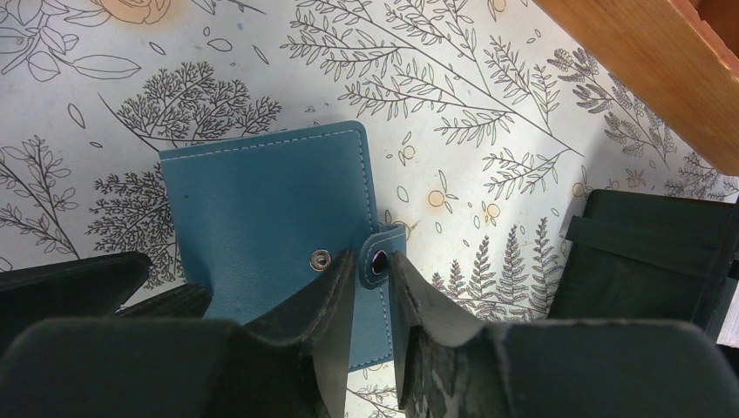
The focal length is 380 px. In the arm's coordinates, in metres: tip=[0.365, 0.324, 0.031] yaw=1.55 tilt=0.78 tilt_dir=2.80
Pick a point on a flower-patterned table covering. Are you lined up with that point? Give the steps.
Flower-patterned table covering: at (509, 128)
Going straight down, the gripper lands at: (371, 259)
Offset right in the image ≈ 0.081 m
Offset up in the image ≈ 0.055 m
Image right, in the arm's axes = (cos(yaw), sin(yaw)) = (cos(1.55), sin(1.55)) = (0.021, 1.000)
Image up, in the arm's axes = (-sin(yaw), cos(yaw)) = (-1.000, 0.021)
Move = offset right × image right + offset up × image up = 0.081 × (0.021, 1.000) + 0.055 × (-1.000, 0.021) = (-0.053, 0.082) m
New position = tip + move = (0.365, 0.324) + (-0.053, 0.082) = (0.312, 0.406) m
Distance to move = √((-0.053)² + 0.082²) = 0.098 m
Lined up (within 0.02 m)? 0.098 ≥ 0.02, so no
